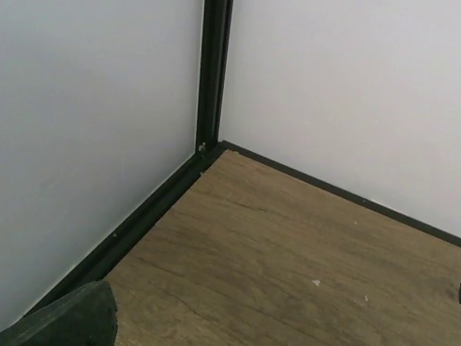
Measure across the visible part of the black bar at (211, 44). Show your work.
Actual size ≈ 3.6 cm
Opposite edges: (201, 44), (227, 46)
Size in the image = √((227 − 201)² + (46 − 44)²) = 26 px
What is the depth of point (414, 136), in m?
0.516
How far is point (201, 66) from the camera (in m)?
0.554
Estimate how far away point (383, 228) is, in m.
0.541
